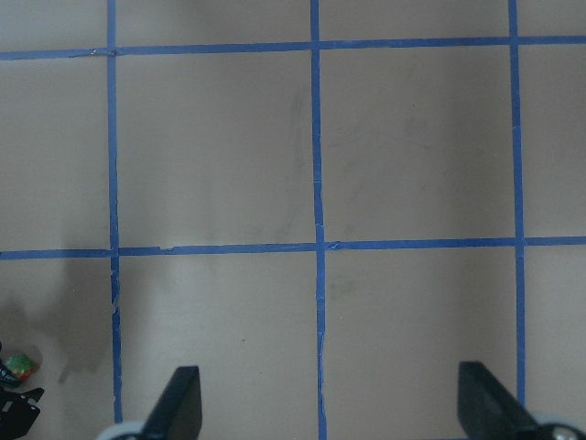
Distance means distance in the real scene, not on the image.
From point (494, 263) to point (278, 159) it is 28.5 cm.
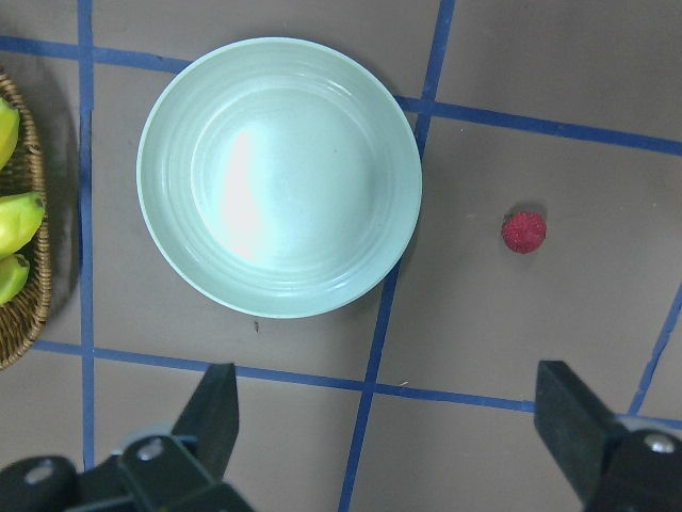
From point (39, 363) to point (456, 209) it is 37.2 cm.
